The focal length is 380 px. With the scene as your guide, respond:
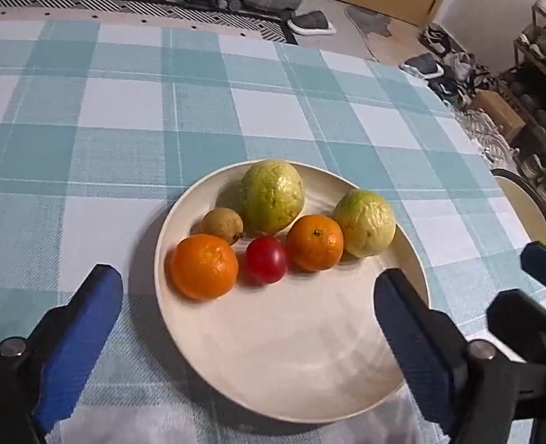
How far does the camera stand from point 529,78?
61.33 inches

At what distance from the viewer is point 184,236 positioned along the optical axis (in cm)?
27.6

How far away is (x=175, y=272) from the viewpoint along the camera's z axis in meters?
0.25

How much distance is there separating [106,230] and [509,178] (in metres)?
1.00

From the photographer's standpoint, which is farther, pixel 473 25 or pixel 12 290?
pixel 473 25

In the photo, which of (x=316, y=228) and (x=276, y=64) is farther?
(x=276, y=64)

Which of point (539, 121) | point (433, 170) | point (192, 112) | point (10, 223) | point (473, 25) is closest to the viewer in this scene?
point (10, 223)

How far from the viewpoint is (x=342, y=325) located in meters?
0.29

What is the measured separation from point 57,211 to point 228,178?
142 millimetres

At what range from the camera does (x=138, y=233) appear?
0.915ft

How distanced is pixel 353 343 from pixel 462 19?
107.61 inches

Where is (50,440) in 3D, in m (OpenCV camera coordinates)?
(-0.130, 0.140, 0.174)

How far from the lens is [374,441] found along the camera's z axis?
23.9 cm

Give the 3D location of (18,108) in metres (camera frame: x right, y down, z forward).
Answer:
(-0.252, -0.105, 0.302)

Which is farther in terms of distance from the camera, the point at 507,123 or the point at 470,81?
the point at 470,81

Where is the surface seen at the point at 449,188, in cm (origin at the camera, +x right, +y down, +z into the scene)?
(22.4, -3.7, 44.4)

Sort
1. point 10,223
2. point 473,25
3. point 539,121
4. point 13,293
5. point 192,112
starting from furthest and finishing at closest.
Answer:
point 473,25 > point 539,121 > point 192,112 > point 10,223 > point 13,293

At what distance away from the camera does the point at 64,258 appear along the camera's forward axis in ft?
0.81

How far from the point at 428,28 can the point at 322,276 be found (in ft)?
8.28

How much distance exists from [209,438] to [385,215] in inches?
8.25

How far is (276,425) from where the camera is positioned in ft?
0.76

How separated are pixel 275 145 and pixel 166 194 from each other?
0.434 ft

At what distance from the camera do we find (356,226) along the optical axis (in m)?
0.29
